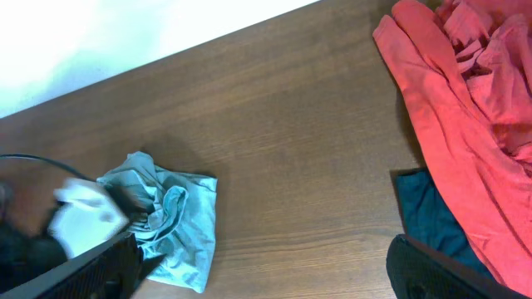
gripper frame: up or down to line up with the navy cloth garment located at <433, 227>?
To aim directly at the navy cloth garment located at <433, 227>, the end effector must shift, in its own frame, down.
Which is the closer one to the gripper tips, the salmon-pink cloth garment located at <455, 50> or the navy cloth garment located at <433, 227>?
The navy cloth garment — that one's closer.
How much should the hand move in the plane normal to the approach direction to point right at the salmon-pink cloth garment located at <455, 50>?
The gripper should go 27.5 cm right and 4.1 cm up.
